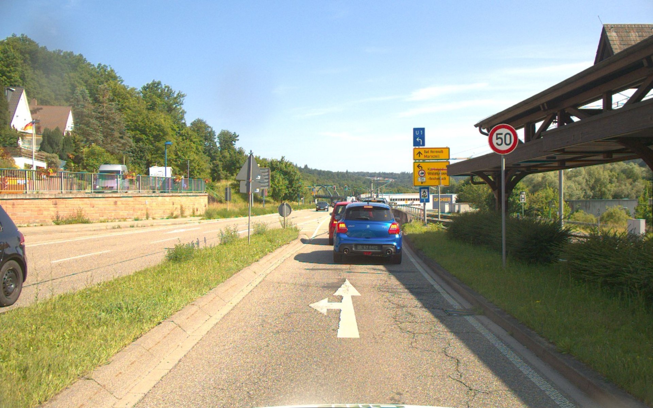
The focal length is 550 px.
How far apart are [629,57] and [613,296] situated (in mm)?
6162

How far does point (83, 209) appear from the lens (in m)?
27.4

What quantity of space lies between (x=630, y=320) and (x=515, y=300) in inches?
59.1

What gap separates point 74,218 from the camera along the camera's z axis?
87.3 feet

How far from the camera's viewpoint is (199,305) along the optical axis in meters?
7.09

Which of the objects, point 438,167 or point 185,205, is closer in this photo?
point 438,167

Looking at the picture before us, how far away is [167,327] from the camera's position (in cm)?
583

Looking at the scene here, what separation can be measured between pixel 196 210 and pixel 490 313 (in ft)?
121

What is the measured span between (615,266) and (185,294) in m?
6.25

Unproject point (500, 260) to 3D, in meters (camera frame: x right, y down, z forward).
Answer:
(3.54, 1.20, 11.51)

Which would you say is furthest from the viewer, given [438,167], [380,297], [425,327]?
[438,167]

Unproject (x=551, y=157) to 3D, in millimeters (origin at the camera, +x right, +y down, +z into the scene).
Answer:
(6324, -1172, 15841)

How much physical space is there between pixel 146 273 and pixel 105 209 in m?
21.7

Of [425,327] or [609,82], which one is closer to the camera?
[425,327]

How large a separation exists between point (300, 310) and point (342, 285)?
91.5 inches

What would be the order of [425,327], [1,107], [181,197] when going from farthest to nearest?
[1,107]
[181,197]
[425,327]

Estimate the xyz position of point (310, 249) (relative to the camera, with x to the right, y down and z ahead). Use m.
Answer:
(-0.65, 1.41, 16.75)

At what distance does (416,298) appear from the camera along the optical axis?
28.6 ft

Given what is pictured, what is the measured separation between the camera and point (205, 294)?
782cm

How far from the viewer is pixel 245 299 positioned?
8.26 m

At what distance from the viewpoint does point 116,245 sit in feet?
56.4

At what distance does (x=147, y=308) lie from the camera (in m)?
6.13

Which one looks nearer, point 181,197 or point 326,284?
point 326,284
